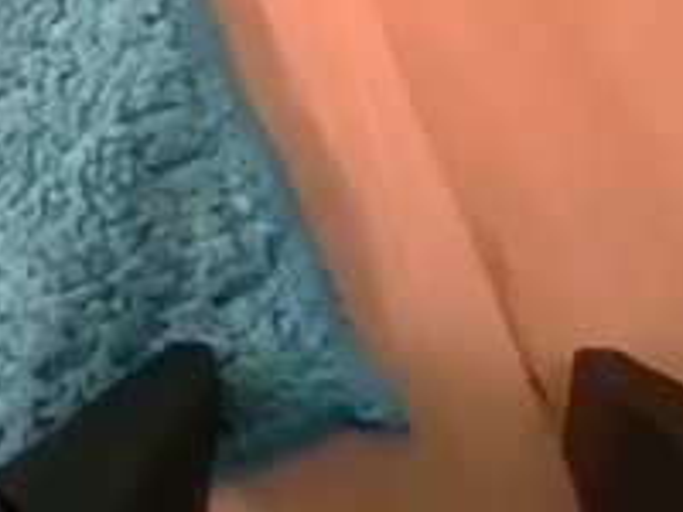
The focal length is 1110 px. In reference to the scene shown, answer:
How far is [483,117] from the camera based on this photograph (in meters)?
0.110

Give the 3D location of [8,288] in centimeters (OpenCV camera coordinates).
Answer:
(-3.2, 0.3, 10.5)

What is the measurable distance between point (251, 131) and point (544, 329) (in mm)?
34

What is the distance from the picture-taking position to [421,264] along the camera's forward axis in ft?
0.353

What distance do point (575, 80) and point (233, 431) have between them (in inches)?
1.90

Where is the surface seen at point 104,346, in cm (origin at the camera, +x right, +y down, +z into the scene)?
(-2.2, 0.8, 10.4)

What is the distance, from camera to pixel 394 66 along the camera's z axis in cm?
11.1

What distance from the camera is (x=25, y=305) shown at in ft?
0.342

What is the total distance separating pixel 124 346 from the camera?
0.343 ft

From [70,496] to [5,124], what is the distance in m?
0.051

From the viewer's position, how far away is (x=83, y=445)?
0.080m

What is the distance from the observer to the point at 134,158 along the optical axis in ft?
0.351

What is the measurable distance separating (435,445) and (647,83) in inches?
1.64

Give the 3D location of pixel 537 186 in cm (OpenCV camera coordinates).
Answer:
(1.9, -0.7, 10.9)

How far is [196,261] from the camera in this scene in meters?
0.106

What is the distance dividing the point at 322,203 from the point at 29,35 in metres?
0.035

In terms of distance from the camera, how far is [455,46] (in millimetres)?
112

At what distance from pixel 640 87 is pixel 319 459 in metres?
0.048
